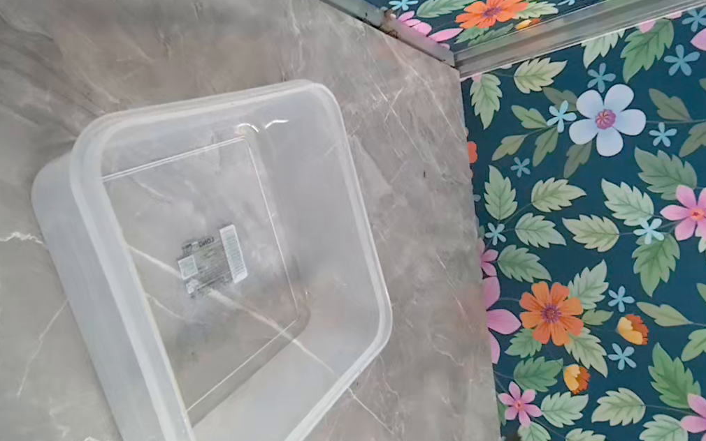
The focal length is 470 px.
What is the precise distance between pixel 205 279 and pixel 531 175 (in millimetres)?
545

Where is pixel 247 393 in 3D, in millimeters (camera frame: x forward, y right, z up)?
(309, -70, -106)

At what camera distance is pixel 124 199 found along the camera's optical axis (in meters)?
0.255

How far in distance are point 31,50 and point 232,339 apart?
187 mm

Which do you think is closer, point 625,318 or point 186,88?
point 186,88

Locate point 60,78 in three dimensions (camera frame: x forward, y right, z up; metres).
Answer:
(0.232, -0.148, 0.068)

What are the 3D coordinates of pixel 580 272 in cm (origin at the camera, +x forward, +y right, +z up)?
(67.2, 32.3, -6.9)

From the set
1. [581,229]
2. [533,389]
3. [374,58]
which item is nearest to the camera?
[374,58]

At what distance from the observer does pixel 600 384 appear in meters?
0.671

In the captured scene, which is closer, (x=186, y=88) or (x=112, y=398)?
(x=112, y=398)

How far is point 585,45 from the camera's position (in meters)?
0.639

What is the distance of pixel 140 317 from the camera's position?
180 mm

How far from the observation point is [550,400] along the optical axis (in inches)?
28.04

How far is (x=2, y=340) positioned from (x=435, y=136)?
47.9 cm

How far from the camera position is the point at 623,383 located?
65.5 centimetres

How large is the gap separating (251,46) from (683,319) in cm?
61.5

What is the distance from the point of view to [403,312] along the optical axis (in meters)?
0.479

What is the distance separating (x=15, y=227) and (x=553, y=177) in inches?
25.45

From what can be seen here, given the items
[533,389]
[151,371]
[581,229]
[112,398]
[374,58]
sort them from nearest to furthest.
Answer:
1. [151,371]
2. [112,398]
3. [374,58]
4. [581,229]
5. [533,389]

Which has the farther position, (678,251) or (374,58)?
(678,251)

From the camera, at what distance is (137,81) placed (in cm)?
26.7

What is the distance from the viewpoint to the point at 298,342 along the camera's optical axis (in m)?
0.353

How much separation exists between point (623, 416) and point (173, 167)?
67.6 cm
